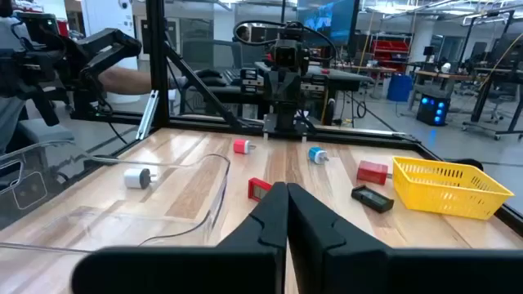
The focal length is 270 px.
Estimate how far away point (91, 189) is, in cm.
44.6
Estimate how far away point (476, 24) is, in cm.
438.5
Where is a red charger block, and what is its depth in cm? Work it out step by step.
Location: (371, 171)
Opposite edges: (358, 169), (386, 175)
Span in the image = √((386 − 358)² + (175 − 169)²) = 29 px
Actual span ≈ 5.5 cm
Depth = focal length × actual span / span in the image = 270 × 5.5 / 29 = 51.2 cm
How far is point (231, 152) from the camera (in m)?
0.638
